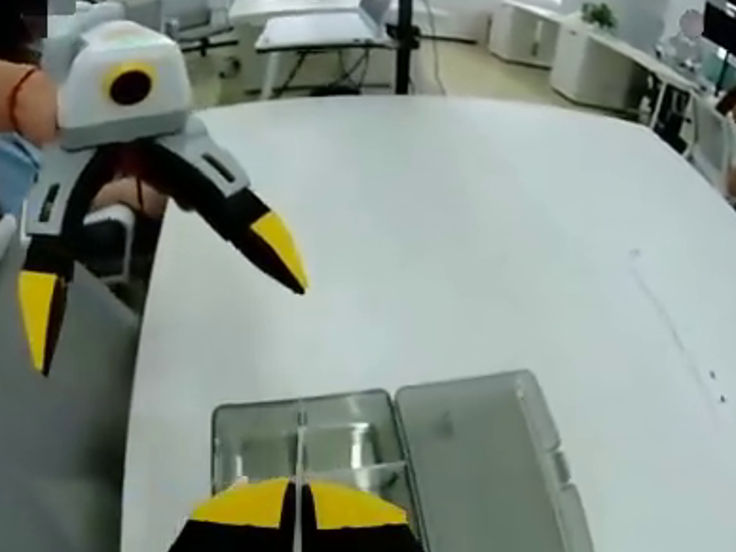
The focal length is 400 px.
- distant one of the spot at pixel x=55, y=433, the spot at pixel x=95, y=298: the spot at pixel x=95, y=298
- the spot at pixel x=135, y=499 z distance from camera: 215 mm
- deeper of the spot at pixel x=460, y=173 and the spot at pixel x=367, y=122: the spot at pixel x=367, y=122
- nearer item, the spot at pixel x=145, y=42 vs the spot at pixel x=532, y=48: the spot at pixel x=145, y=42
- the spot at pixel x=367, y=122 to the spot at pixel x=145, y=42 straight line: 522 mm
